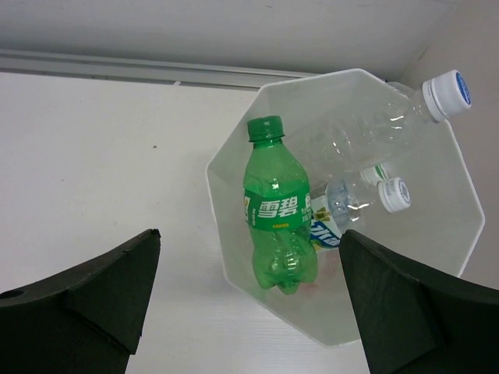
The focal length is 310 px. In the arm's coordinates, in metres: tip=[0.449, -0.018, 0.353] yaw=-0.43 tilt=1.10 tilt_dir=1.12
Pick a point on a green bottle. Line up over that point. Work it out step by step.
Green bottle: pixel (277, 209)
Where the gripper would land: (243, 258)
Offset right in the picture ≈ 0.026 m
Offset up in the picture ≈ 0.032 m
Picture right, in the arm's axes = (cos(yaw), sin(yaw)) = (cos(-0.43), sin(-0.43)) = (0.909, -0.417)
Picture up, in the arm's axes = (-sin(yaw), cos(yaw)) = (0.417, 0.909)
Move = offset right × picture right + offset up × picture up = 0.026 × (0.909, -0.417) + 0.032 × (0.417, 0.909) = (0.037, 0.018) m
Target = tip + move = (0.449, -0.018) + (0.037, 0.018) = (0.486, 0.000) m
Distance to move = √(0.037² + 0.018²) = 0.041 m
Lined up before moving (within 0.02 m)? 0.041 ≥ 0.02, so no
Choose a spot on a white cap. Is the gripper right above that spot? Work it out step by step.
White cap: pixel (446, 93)
Where the gripper would land: (243, 258)
Offset right in the picture ≈ 0.133 m
Offset up in the picture ≈ 0.098 m
Picture right, in the arm's axes = (cos(yaw), sin(yaw)) = (cos(-0.43), sin(-0.43)) = (0.909, -0.417)
Picture up, in the arm's axes = (-sin(yaw), cos(yaw)) = (0.417, 0.909)
Move = offset right × picture right + offset up × picture up = 0.133 × (0.909, -0.417) + 0.098 × (0.417, 0.909) = (0.162, 0.034) m
Target = tip + move = (0.449, -0.018) + (0.162, 0.034) = (0.611, 0.016) m
Distance to move = √(0.162² + 0.034²) = 0.166 m
Lined up (within 0.02 m)? 0.166 ≥ 0.02, so no
